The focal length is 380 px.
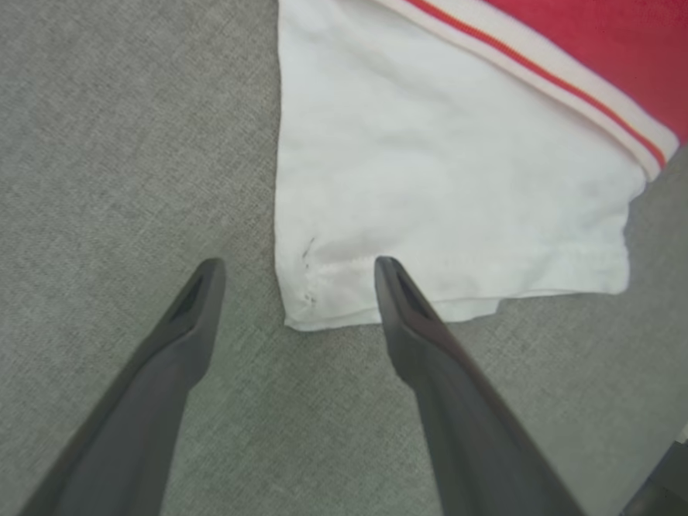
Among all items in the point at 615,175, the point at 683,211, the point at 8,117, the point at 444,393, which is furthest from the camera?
the point at 683,211

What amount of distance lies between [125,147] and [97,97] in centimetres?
2.1

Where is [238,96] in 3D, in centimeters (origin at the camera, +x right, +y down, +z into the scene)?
(-3.7, -5.7, 12.6)

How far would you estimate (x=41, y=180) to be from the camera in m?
0.11

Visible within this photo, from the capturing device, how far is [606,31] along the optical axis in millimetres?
152

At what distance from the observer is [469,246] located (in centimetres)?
14.5

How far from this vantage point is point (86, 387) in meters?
0.12

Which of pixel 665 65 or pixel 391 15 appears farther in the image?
pixel 665 65

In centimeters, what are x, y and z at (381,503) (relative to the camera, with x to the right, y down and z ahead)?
(1.4, 9.4, 14.9)

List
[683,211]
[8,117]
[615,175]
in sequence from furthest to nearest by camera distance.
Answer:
[683,211] > [615,175] > [8,117]

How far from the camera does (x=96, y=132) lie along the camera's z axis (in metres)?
0.12

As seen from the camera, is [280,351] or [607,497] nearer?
[280,351]

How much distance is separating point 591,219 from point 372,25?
0.11m

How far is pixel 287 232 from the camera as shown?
130 millimetres

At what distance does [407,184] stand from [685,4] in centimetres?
13.6

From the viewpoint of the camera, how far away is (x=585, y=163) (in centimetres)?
15.0

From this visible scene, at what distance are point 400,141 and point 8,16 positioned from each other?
0.486ft

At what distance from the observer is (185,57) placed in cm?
12.2

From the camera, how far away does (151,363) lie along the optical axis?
66mm

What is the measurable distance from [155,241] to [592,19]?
0.18m

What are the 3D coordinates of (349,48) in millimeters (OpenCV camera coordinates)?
(2, -74, 132)

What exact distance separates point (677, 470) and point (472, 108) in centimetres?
17.9

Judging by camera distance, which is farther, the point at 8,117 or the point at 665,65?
the point at 665,65
